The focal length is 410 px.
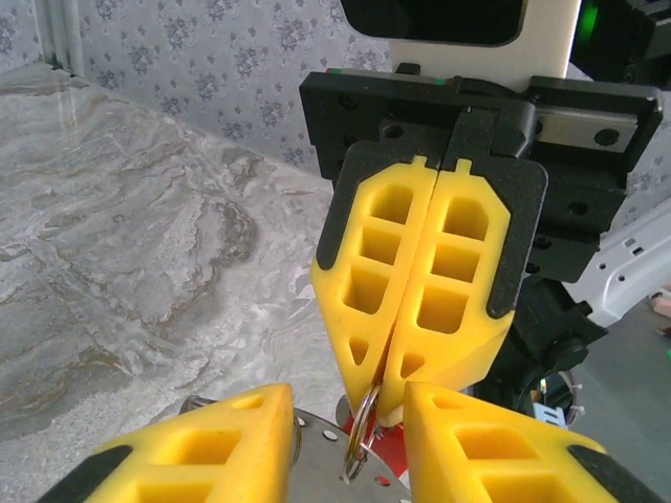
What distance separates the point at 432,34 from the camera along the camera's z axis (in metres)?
0.101

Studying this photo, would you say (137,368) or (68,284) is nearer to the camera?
(137,368)

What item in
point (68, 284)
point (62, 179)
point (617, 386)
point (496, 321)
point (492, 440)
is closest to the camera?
point (492, 440)

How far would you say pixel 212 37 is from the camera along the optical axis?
0.632m

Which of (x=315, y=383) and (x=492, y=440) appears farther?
(x=315, y=383)

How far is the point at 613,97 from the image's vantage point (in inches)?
4.32

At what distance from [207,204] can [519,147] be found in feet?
1.578

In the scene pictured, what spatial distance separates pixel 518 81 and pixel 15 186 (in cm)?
53.1

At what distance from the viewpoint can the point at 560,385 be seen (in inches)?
20.17

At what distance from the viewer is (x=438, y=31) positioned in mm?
100

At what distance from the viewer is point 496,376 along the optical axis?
45.9 cm

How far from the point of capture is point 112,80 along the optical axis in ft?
2.328

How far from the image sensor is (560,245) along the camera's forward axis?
0.139 m

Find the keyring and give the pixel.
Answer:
(364, 421)

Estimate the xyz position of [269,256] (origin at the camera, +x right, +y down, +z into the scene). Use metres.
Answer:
(-0.086, 0.005, 0.504)

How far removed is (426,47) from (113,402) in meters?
0.353

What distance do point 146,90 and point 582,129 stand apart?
76.2 centimetres

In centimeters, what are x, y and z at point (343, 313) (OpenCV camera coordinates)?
(0.1, 1.5, 10.1)
